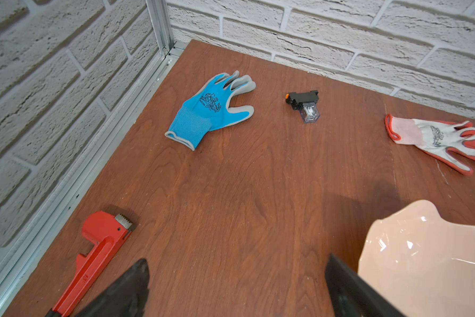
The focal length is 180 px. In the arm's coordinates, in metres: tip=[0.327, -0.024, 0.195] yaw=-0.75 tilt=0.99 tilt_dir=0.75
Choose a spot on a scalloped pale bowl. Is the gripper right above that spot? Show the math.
Scalloped pale bowl: at (430, 260)
Going straight down, the gripper lands at: (224, 266)
Error right in the picture ≈ 0.317 m
Error up in the picture ≈ 0.007 m
Picture right, in the arm's axes = (cos(yaw), sin(yaw)) = (cos(-0.75), sin(-0.75)) = (0.732, -0.682)
Picture up, in the arm's axes = (-sin(yaw), cos(yaw)) = (0.682, 0.732)
Move = error right × picture right + error up × picture up = 0.317 × (0.732, -0.682) + 0.007 × (0.682, 0.732) = (0.237, -0.211) m
New position = tip + move = (0.327, -0.024) + (0.237, -0.211) = (0.564, -0.235) m
Length of the move = √(0.237² + (-0.211)²) = 0.317 m
Lined up (within 0.02 m)? 0.317 ≥ 0.02, so no
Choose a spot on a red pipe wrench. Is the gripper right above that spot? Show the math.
Red pipe wrench: at (106, 229)
Going straight down, the gripper lands at: (224, 266)
Error right in the picture ≈ -0.165 m
Error up in the picture ≈ 0.042 m
Picture right, in the arm's axes = (cos(yaw), sin(yaw)) = (cos(-0.75), sin(-0.75)) = (0.732, -0.682)
Picture up, in the arm's axes = (-sin(yaw), cos(yaw)) = (0.682, 0.732)
Move = error right × picture right + error up × picture up = -0.165 × (0.732, -0.682) + 0.042 × (0.682, 0.732) = (-0.092, 0.143) m
New position = tip + move = (0.327, -0.024) + (-0.092, 0.143) = (0.235, 0.119) m
Length of the move = √((-0.092)² + 0.143²) = 0.170 m
Lined up (within 0.02 m)? 0.170 ≥ 0.02, so no
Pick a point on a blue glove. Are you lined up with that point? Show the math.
Blue glove: at (206, 114)
Going straight down, the gripper lands at: (224, 266)
Error right in the picture ≈ -0.048 m
Error up in the picture ≈ 0.254 m
Picture right, in the arm's axes = (cos(yaw), sin(yaw)) = (cos(-0.75), sin(-0.75)) = (0.732, -0.682)
Picture up, in the arm's axes = (-sin(yaw), cos(yaw)) = (0.682, 0.732)
Move = error right × picture right + error up × picture up = -0.048 × (0.732, -0.682) + 0.254 × (0.682, 0.732) = (0.138, 0.219) m
New position = tip + move = (0.327, -0.024) + (0.138, 0.219) = (0.465, 0.195) m
Length of the move = √(0.138² + 0.219²) = 0.259 m
Lined up (within 0.02 m)? 0.259 ≥ 0.02, so no
